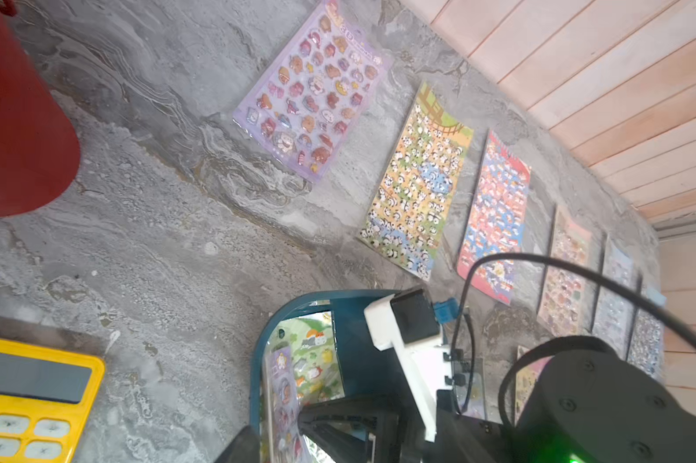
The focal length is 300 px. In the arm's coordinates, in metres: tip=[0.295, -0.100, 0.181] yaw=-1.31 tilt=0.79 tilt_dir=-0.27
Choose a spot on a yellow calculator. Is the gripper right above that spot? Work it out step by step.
Yellow calculator: pixel (16, 393)
Spot straight below the gripper: (264, 377)
Error right in the picture ≈ -0.138 m
Error up in the picture ≈ -0.001 m
Picture right, in the arm's axes = (cos(yaw), sin(yaw)) = (cos(-1.31), sin(-1.31)) = (0.258, -0.966)
Picture up, in the arm's axes = (-sin(yaw), cos(yaw)) = (0.966, 0.258)
Move = error right × picture right + error up × picture up = -0.138 × (0.258, -0.966) + (-0.001) × (0.966, 0.258) = (-0.037, 0.133) m
Target = tip + move = (0.295, -0.100) + (-0.037, 0.133) = (0.258, 0.033) m
Length of the move = √((-0.037)² + 0.133²) = 0.138 m
Lined up (within 0.02 m)? 0.138 ≥ 0.02, so no
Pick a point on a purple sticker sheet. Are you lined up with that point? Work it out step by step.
Purple sticker sheet: pixel (304, 104)
Spot straight below the gripper: (264, 377)
Error right in the picture ≈ 0.031 m
Error up in the picture ≈ 0.242 m
Picture right, in the arm's axes = (cos(yaw), sin(yaw)) = (cos(-1.31), sin(-1.31)) = (0.258, -0.966)
Picture up, in the arm's axes = (-sin(yaw), cos(yaw)) = (0.966, 0.258)
Move = error right × picture right + error up × picture up = 0.031 × (0.258, -0.966) + 0.242 × (0.966, 0.258) = (0.242, 0.032) m
Target = tip + move = (0.295, -0.100) + (0.242, 0.032) = (0.537, -0.068) m
Length of the move = √(0.242² + 0.032²) = 0.244 m
Lined up (within 0.02 m)? 0.244 ≥ 0.02, so no
